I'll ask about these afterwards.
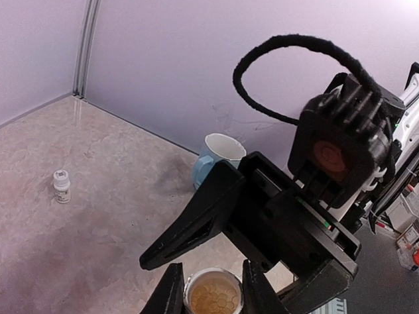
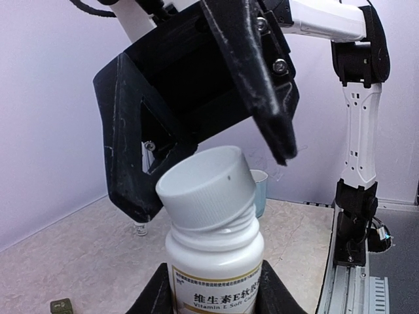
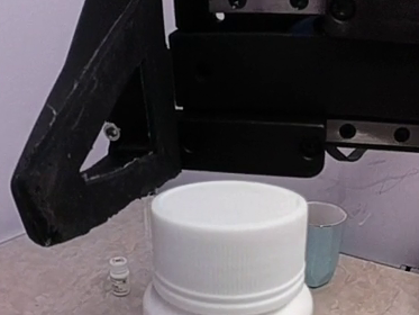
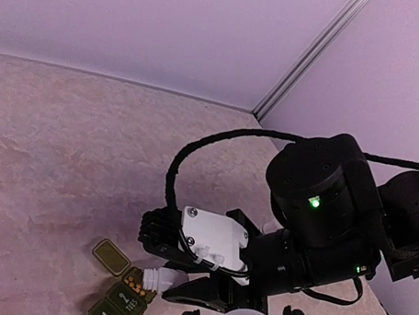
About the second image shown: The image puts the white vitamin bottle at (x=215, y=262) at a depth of 62 millimetres.
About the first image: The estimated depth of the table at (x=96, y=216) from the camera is 344 millimetres.
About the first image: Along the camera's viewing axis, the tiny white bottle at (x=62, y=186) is 318 millimetres out.
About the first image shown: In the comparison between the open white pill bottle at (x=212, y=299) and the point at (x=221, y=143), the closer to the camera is the open white pill bottle at (x=212, y=299).
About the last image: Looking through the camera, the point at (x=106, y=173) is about 443 millimetres away.
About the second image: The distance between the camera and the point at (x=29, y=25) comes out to 447 millimetres.
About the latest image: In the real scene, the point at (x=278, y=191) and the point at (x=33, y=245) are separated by 262 millimetres, point to point.
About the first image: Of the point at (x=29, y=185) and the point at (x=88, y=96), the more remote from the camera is the point at (x=88, y=96).
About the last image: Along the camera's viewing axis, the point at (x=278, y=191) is 209 millimetres out.
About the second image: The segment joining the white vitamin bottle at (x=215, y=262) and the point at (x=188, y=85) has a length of 86 millimetres.
